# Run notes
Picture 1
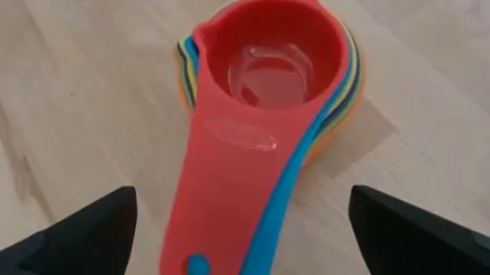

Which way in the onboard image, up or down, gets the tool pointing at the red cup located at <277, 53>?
up
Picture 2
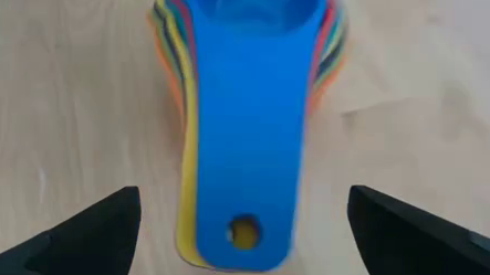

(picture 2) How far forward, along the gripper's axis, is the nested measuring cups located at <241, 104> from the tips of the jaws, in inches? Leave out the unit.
0.8
